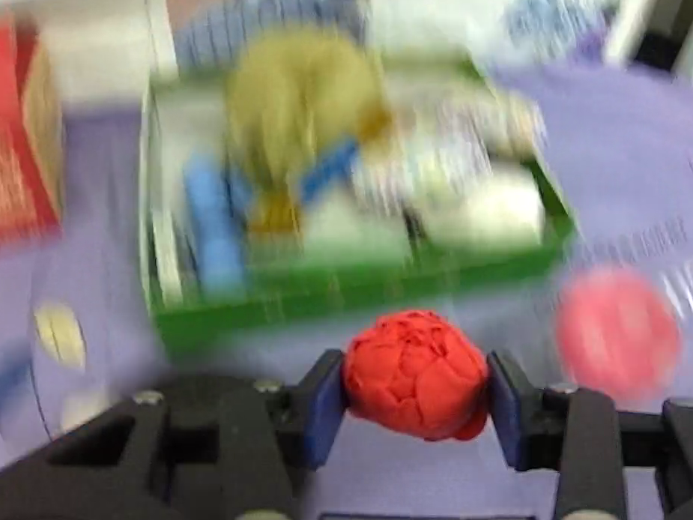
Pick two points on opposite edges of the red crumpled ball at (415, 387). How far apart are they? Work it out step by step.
True span: about 3.1 cm
Endpoints: (415, 310), (415, 437)
Apparent span = 437 - 310 = 127 px
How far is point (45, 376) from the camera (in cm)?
28.0
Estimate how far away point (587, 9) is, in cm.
55.4
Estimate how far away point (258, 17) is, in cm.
43.7
